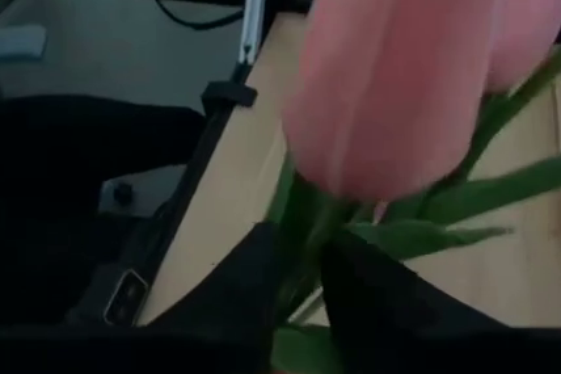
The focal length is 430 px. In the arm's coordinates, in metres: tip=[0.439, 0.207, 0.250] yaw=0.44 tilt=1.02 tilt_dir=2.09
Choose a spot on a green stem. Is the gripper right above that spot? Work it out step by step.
Green stem: pixel (299, 259)
Spot straight below the gripper: (302, 239)
Error right in the image ~ -0.001 m
Error up in the image ~ -0.005 m
Image right, in the arm's axes = (cos(yaw), sin(yaw)) = (cos(0.44), sin(0.44)) = (0.905, 0.426)
Image up, in the arm's axes = (-sin(yaw), cos(yaw)) = (-0.426, 0.905)
Move = error right * image right + error up * image up = -0.001 * (0.905, 0.426) + (-0.005) * (-0.426, 0.905) = (0.001, -0.005) m
New position = tip + move = (0.439, 0.207) + (0.001, -0.005) = (0.440, 0.202) m
Distance to move = sqrt(0.001**2 + (-0.005)**2) = 0.005 m
Lined up (within 0.02 m)? 0.005 < 0.02, so yes
